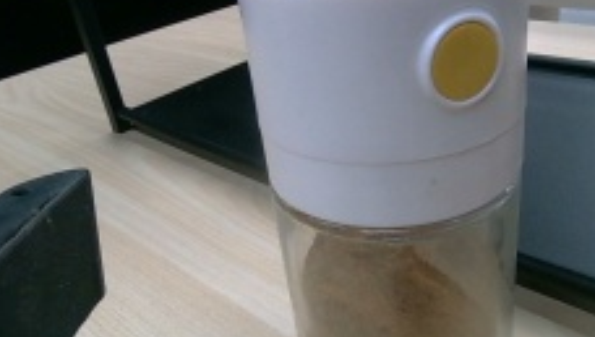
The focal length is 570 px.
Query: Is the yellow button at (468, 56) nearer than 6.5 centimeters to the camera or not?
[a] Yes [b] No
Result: b
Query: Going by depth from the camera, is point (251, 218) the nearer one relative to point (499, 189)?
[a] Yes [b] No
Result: b
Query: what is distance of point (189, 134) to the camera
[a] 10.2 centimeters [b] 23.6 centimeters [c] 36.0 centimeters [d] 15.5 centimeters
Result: c
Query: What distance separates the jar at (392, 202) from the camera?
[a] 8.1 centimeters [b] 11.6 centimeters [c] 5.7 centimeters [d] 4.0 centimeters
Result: b
